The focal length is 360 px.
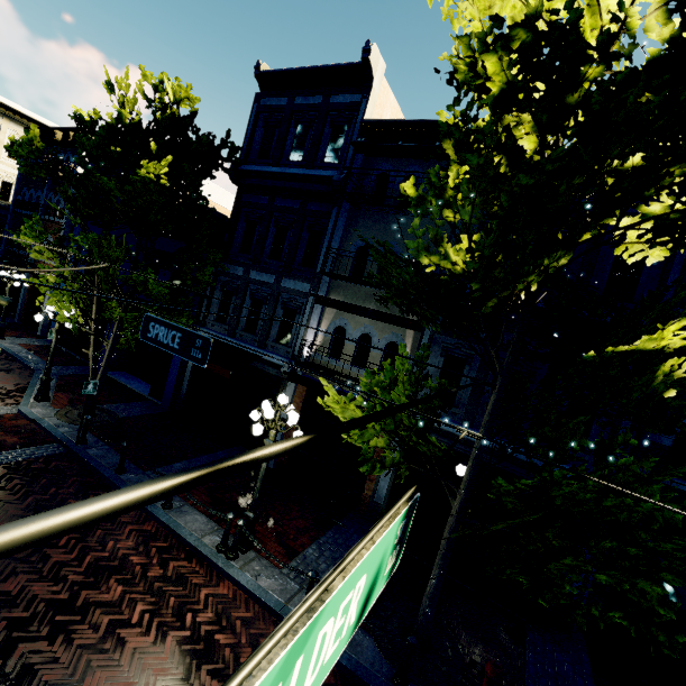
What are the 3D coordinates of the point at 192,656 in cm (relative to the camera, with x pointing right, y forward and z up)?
(-242, 588, -503)

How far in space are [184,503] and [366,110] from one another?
13258 millimetres

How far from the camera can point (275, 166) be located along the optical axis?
13.7 metres

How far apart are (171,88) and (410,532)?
551 inches

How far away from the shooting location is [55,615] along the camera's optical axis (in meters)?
5.92

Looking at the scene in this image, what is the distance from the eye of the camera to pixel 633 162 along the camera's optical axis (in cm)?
423

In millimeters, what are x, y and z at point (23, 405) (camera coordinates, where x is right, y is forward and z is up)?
(-10665, 12070, -2075)

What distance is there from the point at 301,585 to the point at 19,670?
14.8ft

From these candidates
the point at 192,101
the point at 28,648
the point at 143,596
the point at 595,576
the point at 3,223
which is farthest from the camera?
the point at 3,223

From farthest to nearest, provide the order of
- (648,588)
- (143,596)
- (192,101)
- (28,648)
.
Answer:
(192,101)
(143,596)
(28,648)
(648,588)

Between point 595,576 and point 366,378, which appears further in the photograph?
point 366,378

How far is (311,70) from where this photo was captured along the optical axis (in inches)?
505

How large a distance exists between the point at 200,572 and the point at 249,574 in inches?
39.7

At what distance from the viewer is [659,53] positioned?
9.80 ft

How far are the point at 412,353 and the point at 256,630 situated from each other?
7597 mm

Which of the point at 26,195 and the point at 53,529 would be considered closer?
the point at 53,529

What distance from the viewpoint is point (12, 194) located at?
23.5 metres

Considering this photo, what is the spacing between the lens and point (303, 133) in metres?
13.4

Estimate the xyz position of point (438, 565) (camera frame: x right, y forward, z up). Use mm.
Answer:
(1837, 6983, -4263)

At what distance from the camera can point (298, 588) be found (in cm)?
764

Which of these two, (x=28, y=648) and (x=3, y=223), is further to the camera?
(x=3, y=223)

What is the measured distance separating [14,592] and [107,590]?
136 centimetres

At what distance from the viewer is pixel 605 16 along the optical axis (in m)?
3.09
